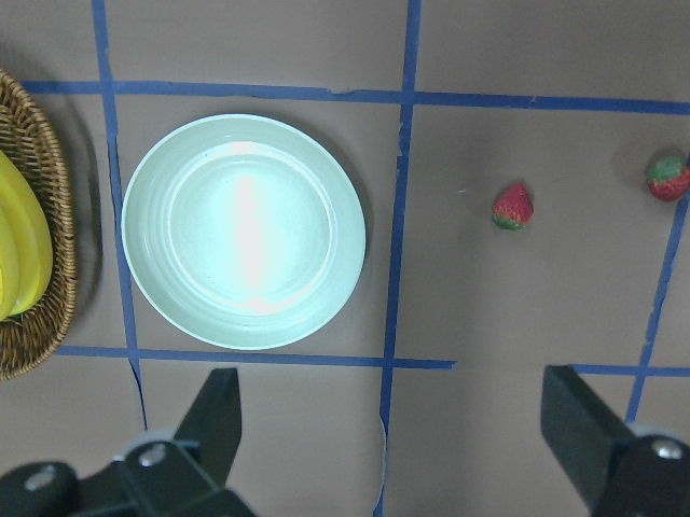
Operator: Which is narrower when measured in real life, the plate at 243,220 or the strawberry at 513,209?
Robot: strawberry
Operator: what's the camera-frame offset from the strawberry at 513,209 to the plate at 243,220 (left/right, up/down, forward/back)? I need it in millimeters. Roughly is fine. Count left and up and forward as positive.
Robot: (218, -7, 24)
